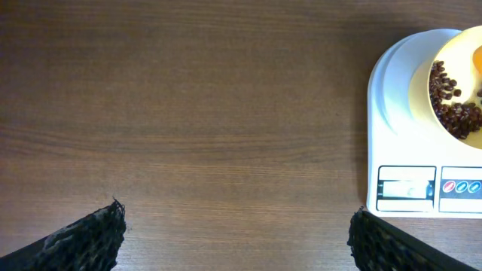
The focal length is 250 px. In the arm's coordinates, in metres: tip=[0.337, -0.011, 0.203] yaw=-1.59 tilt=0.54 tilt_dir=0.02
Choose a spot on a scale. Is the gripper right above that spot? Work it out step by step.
Scale: pixel (424, 162)
Spot straight below the gripper: (243, 177)
Error right in the picture ≈ 0.213 m
Error up in the picture ≈ 0.021 m
Picture right, in the arm's axes = (cos(yaw), sin(yaw)) = (cos(-1.59), sin(-1.59)) = (-0.019, -1.000)
Picture up, in the arm's axes = (-sin(yaw), cos(yaw)) = (1.000, -0.019)
Move = error right * picture right + error up * picture up = 0.213 * (-0.019, -1.000) + 0.021 * (1.000, -0.019) = (0.017, -0.213) m
Target = tip + move = (0.337, -0.011) + (0.017, -0.213) = (0.354, -0.224) m
Length of the move = sqrt(0.017^2 + (-0.213)^2) = 0.214 m
Lined up (within 0.02 m)? 0.214 >= 0.02, so no
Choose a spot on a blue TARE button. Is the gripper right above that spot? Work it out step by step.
Blue TARE button: pixel (462, 184)
Spot straight below the gripper: (243, 177)
Error right in the picture ≈ 0.258 m
Error up in the picture ≈ -0.004 m
Picture right, in the arm's axes = (cos(yaw), sin(yaw)) = (cos(-1.59), sin(-1.59)) = (-0.019, -1.000)
Picture up, in the arm's axes = (-sin(yaw), cos(yaw)) = (1.000, -0.019)
Move = error right * picture right + error up * picture up = 0.258 * (-0.019, -1.000) + (-0.004) * (1.000, -0.019) = (-0.009, -0.258) m
Target = tip + move = (0.337, -0.011) + (-0.009, -0.258) = (0.328, -0.269) m
Length of the move = sqrt((-0.009)^2 + (-0.258)^2) = 0.258 m
Lined up (within 0.02 m)? 0.258 >= 0.02, so no
